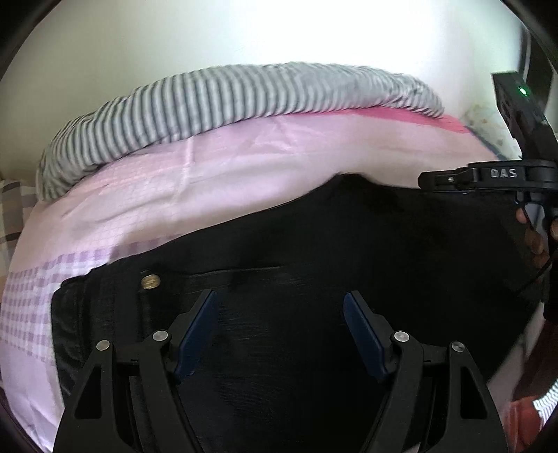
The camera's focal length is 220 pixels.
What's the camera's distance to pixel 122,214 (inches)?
~8.2 inches
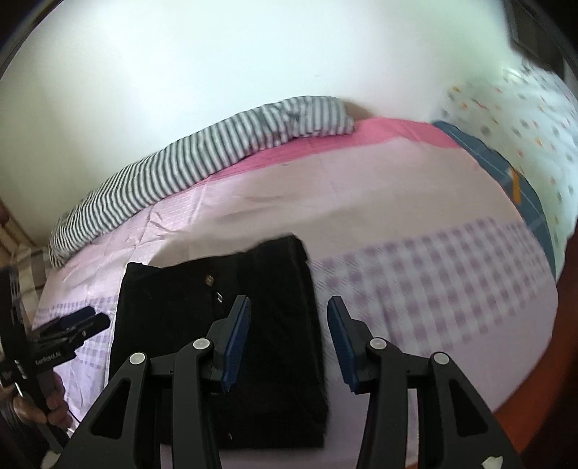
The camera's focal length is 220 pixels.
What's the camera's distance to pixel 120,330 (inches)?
~8.1 inches
